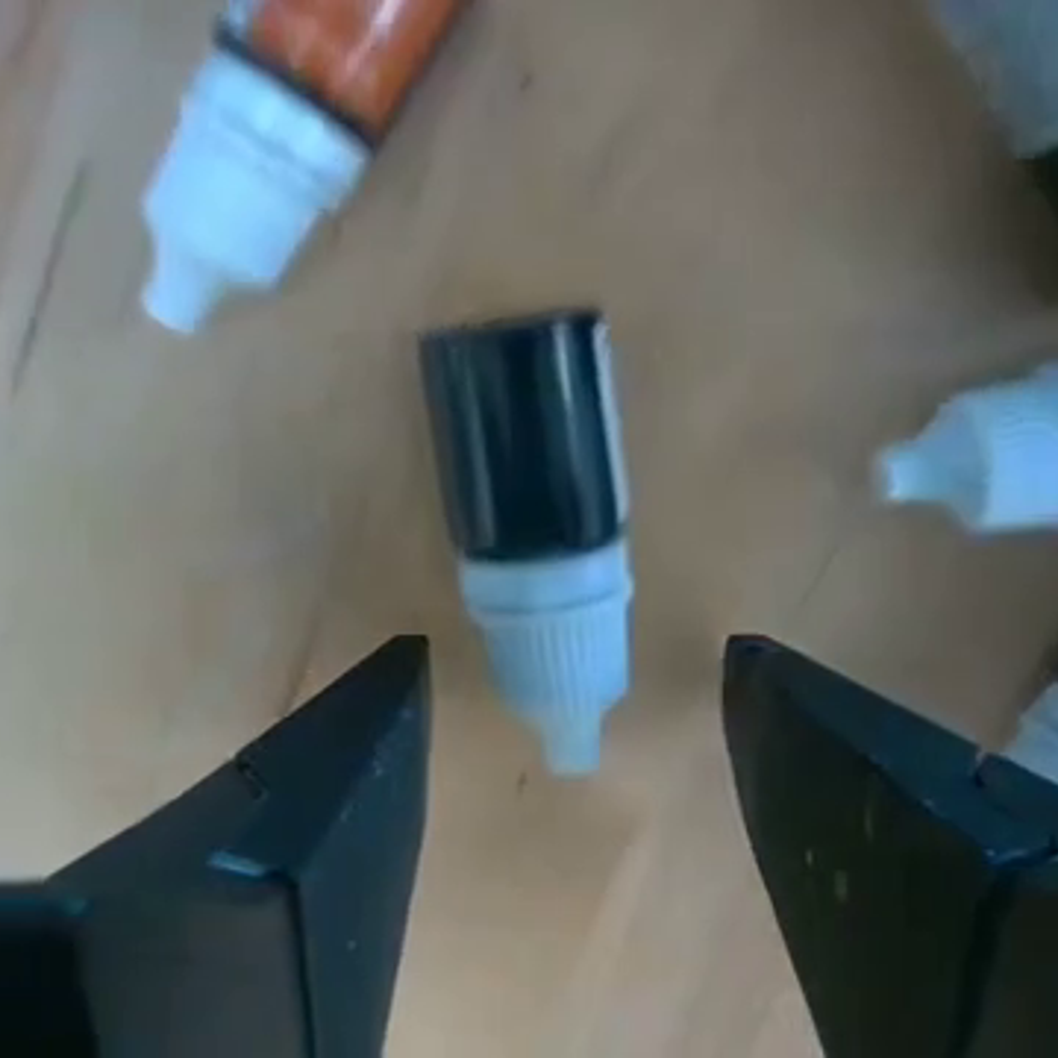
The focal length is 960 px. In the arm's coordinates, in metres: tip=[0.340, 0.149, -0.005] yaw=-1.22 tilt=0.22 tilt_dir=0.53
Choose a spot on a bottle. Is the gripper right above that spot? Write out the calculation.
Bottle: pixel (307, 77)
Going straight down, the gripper lands at: (601, 690)
Offset right in the picture ≈ -0.029 m
Offset up in the picture ≈ 0.062 m
Picture right, in the arm's axes = (cos(yaw), sin(yaw)) = (cos(-1.22), sin(-1.22)) = (0.344, -0.939)
Picture up, in the arm's axes = (-sin(yaw), cos(yaw)) = (0.939, 0.344)
Move = offset right × picture right + offset up × picture up = -0.029 × (0.344, -0.939) + 0.062 × (0.939, 0.344) = (0.048, 0.049) m
Target = tip + move = (0.340, 0.149) + (0.048, 0.049) = (0.388, 0.198) m
Length of the move = √(0.048² + 0.049²) = 0.069 m
Lined up (within 0.02 m)? 0.069 ≥ 0.02, so no
